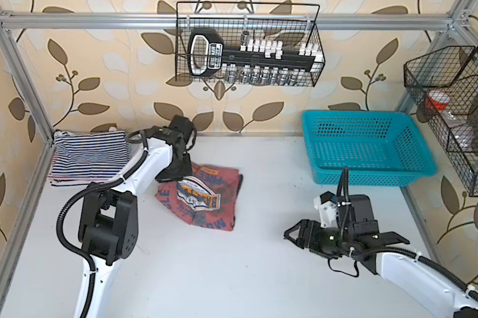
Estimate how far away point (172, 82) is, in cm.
109.9
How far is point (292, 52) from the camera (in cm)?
82.9
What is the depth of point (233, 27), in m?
0.933
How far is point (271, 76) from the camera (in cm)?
89.5
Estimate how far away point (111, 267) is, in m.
0.634
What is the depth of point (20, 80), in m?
1.063
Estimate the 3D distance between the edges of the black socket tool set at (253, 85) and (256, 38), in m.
0.117
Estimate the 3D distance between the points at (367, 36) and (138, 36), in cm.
63.6
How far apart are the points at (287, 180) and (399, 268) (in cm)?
54.5
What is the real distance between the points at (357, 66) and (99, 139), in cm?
81.7
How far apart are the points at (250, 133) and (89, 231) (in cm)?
77.5
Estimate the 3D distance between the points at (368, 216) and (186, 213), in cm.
45.8
